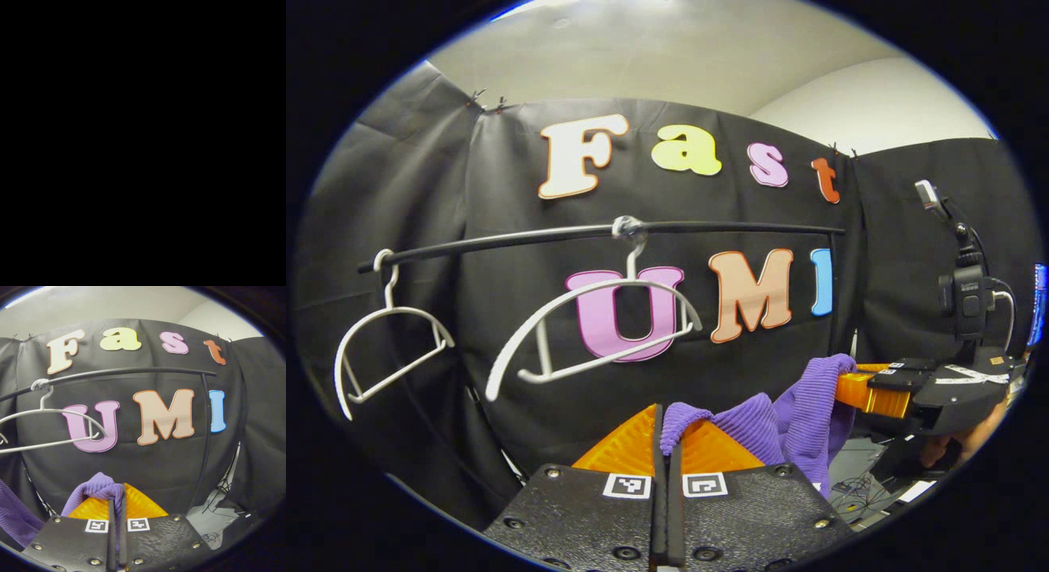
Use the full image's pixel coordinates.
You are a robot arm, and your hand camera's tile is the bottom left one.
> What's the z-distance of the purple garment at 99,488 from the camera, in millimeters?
Around 105 millimeters
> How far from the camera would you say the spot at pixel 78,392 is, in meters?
Around 0.580 meters
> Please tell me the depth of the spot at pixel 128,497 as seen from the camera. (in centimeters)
Around 10.6 centimeters
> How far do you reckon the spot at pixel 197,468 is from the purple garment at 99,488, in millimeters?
Around 814 millimeters
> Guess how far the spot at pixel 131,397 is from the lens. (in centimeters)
Around 61.9 centimeters
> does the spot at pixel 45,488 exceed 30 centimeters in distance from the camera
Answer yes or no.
Yes
